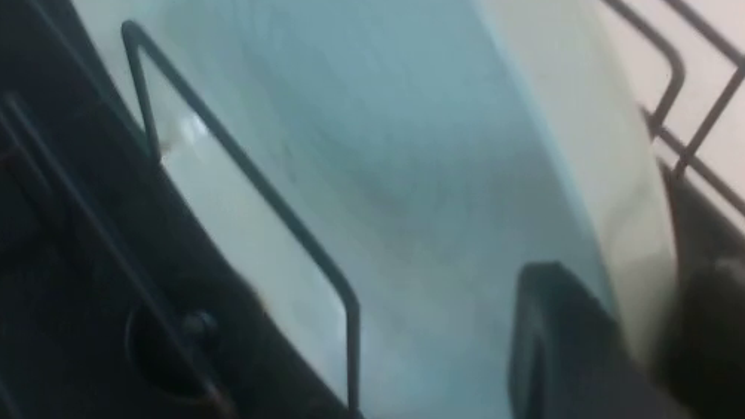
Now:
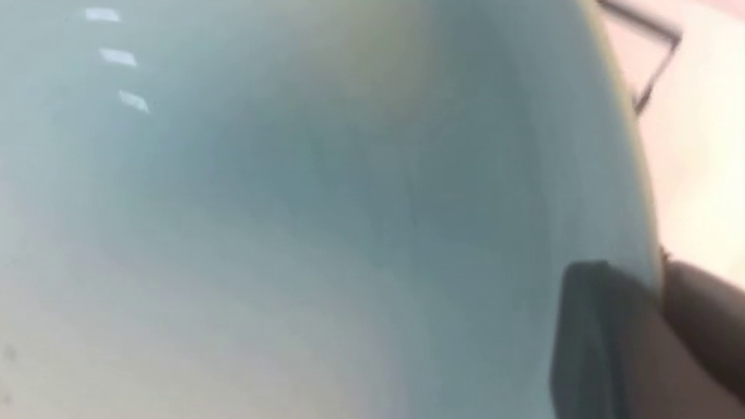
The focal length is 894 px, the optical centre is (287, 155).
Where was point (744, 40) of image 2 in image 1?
out of view
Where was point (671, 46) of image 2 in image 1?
out of view
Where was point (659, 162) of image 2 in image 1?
out of view
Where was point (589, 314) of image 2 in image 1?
on the gripper
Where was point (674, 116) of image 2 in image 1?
out of view
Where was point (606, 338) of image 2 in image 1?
on the gripper
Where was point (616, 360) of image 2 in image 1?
on the gripper
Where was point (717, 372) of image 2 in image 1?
on the gripper
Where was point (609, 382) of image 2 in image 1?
on the gripper
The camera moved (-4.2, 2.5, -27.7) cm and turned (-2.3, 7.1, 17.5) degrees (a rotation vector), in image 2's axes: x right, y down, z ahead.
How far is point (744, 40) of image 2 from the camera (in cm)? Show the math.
In image 1: out of view, so can't triangulate
Depth by eye ≈ 58.8 cm
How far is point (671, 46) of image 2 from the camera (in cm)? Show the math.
In image 1: out of view, so can't triangulate
Depth by eye ≈ 53.3 cm
